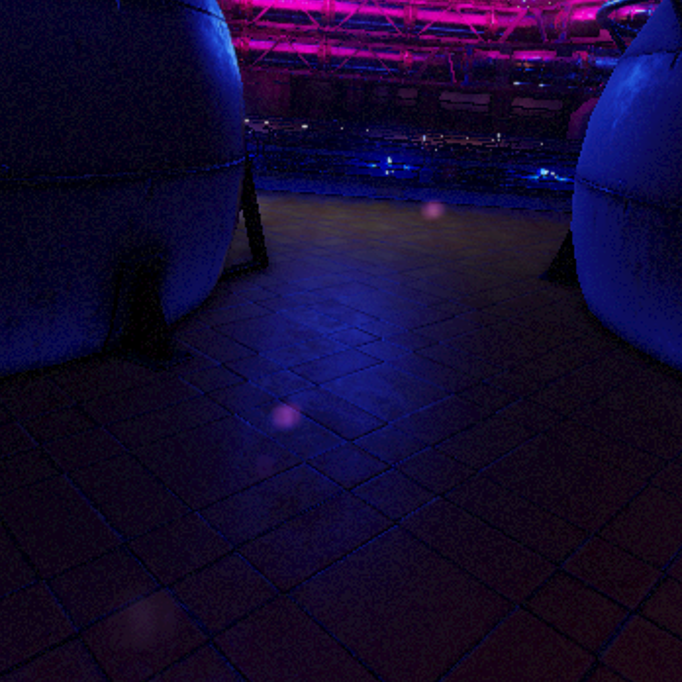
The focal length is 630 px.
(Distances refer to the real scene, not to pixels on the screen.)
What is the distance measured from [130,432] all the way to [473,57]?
1326 inches

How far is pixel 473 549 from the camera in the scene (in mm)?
3806

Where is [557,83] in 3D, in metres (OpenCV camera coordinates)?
(10.86, -12.91, 29.93)

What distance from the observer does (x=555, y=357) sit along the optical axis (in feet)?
21.9

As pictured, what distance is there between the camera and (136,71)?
5237 mm

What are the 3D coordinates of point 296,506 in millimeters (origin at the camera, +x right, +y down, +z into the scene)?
(-267, 1040, 4108)

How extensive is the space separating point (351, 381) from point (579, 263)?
404 centimetres

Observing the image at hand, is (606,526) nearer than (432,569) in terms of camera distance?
No

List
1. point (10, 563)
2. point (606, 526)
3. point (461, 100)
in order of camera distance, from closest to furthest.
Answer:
1. point (10, 563)
2. point (606, 526)
3. point (461, 100)

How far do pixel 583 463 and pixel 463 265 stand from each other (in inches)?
230

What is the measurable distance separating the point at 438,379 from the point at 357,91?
39438 mm

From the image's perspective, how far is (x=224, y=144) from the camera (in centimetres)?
654

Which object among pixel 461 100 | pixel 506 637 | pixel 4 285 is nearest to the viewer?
pixel 506 637

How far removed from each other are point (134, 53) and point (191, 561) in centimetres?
409

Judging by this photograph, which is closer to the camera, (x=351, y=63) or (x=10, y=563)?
(x=10, y=563)

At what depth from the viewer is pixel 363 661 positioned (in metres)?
3.06

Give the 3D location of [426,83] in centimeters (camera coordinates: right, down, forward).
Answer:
(536, -1604, 3753)

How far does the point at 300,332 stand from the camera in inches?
273

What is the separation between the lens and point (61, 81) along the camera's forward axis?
15.6 ft

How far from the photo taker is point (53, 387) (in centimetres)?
544

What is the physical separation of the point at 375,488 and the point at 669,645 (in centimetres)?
189

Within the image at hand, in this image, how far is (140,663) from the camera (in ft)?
9.86

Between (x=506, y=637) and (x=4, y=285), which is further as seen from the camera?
(x=4, y=285)
